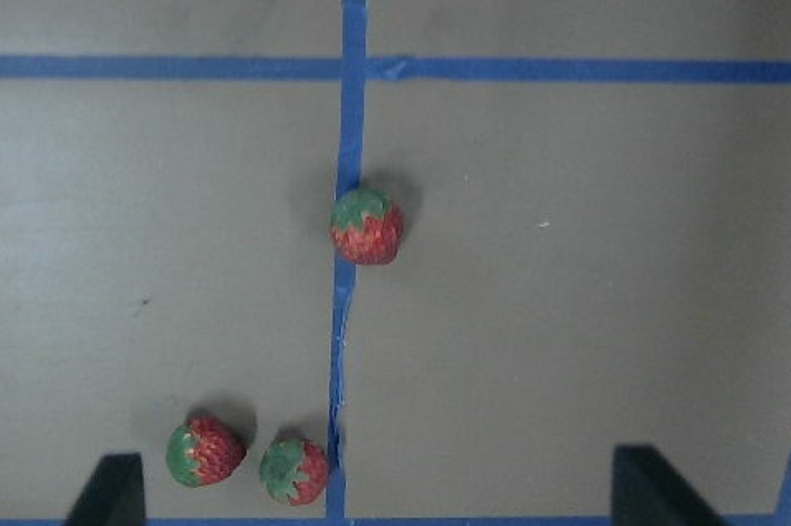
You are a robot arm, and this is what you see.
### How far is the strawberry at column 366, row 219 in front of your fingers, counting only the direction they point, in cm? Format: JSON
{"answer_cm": 16.1}

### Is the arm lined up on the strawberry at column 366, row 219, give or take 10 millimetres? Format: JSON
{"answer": false}

